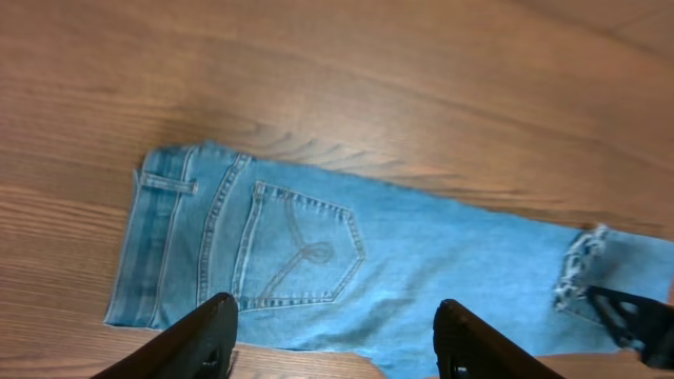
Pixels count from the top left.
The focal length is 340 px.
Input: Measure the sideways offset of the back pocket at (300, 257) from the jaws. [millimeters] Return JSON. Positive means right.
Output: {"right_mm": -47}
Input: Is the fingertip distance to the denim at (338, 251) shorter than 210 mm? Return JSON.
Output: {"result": false}
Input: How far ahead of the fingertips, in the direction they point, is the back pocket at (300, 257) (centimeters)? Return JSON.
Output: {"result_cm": 27.4}
